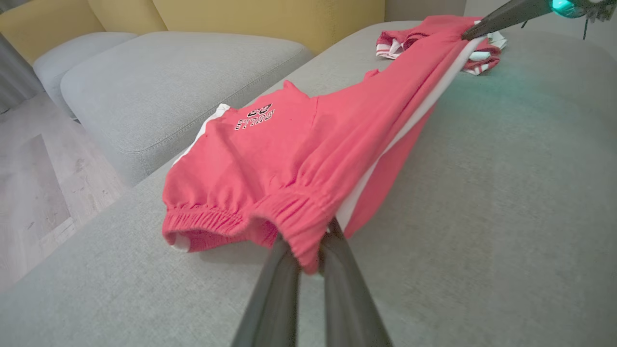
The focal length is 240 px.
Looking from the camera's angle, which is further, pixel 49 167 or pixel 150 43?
pixel 49 167

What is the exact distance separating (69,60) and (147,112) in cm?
120.8

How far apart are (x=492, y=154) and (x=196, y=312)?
29.8 centimetres

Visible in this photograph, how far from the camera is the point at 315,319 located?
15.8 centimetres

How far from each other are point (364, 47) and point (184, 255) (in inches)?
18.36

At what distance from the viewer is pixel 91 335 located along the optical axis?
6.96 inches

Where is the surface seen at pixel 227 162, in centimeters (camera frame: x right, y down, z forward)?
(-7.7, -2.1, 22.5)

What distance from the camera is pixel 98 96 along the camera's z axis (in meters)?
0.639

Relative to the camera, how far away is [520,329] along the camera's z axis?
5.59 inches

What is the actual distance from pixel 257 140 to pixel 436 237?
0.206 metres

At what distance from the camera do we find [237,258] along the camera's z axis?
0.196 meters

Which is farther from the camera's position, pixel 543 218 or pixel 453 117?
pixel 453 117

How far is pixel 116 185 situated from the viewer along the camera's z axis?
36.79 inches

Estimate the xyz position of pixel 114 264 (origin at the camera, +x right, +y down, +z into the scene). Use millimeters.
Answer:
(-186, 78, 219)

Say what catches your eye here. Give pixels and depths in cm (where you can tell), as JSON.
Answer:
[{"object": "garment", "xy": [288, 153]}, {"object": "elastic waistband", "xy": [298, 217]}, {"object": "yellow backrest", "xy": [270, 19], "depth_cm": 73.2}]

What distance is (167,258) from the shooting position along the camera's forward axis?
0.687 feet

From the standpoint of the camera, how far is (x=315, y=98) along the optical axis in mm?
297

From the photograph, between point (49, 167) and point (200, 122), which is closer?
point (200, 122)
